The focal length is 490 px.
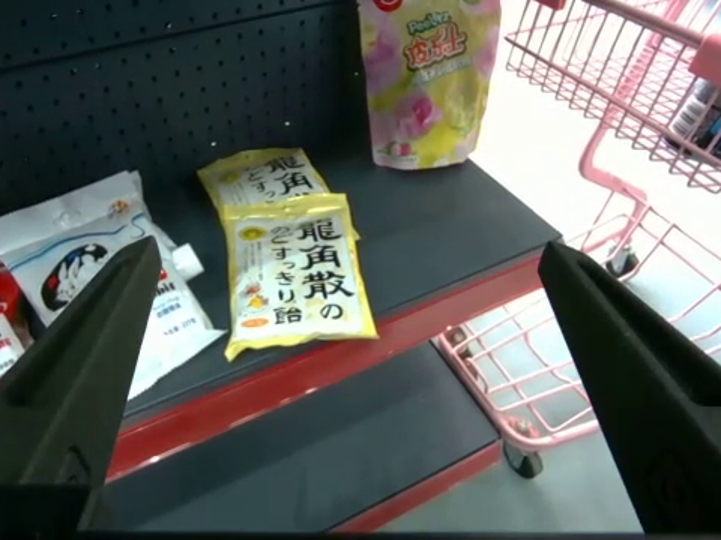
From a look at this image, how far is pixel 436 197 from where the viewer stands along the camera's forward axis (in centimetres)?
58.6

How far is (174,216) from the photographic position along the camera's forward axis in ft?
1.752

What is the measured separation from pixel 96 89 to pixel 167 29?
9.2 centimetres

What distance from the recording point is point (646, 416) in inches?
3.61

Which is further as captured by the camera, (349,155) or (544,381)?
(544,381)

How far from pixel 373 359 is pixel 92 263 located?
10.67 inches

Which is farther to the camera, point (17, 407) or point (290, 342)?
point (290, 342)

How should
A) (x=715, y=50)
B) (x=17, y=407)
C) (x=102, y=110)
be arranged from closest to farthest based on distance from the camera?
(x=17, y=407)
(x=715, y=50)
(x=102, y=110)

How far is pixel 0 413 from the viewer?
69mm

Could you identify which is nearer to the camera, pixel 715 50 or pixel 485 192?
pixel 715 50

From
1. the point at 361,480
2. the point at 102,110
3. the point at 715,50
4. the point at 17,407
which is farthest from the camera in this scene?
the point at 361,480

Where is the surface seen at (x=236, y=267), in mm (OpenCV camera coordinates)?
(-119, -2, 461)

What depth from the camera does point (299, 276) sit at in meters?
0.454

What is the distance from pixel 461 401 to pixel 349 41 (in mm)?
577

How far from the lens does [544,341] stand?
43.80 inches

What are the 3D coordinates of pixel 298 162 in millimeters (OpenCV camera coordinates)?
(-75, -127, 585)

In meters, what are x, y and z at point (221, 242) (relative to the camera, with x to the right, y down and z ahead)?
(-0.147, -0.029, 0.507)

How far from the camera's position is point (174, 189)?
22.32 inches

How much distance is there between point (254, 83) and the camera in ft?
1.815

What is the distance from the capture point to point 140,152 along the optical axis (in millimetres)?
533

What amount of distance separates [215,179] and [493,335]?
710 mm

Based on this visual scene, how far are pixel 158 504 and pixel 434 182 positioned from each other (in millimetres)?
590

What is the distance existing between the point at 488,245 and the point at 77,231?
0.413 meters
